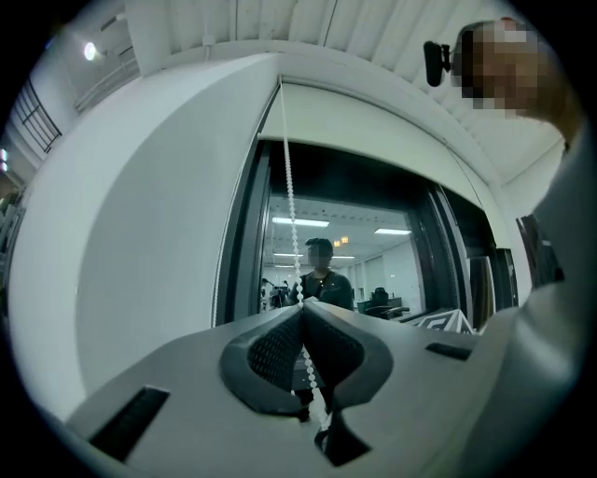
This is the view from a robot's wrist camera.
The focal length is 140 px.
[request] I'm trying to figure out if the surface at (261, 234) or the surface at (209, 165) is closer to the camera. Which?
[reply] The surface at (209, 165).
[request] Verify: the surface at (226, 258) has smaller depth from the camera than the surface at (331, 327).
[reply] Nope.
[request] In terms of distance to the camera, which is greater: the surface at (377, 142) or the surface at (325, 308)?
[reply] The surface at (377, 142).
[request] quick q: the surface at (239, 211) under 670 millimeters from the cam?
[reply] Yep.
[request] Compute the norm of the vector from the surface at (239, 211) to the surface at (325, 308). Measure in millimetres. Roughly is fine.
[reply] About 304 millimeters.
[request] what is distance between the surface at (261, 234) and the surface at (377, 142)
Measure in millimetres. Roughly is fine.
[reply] About 658 millimeters.
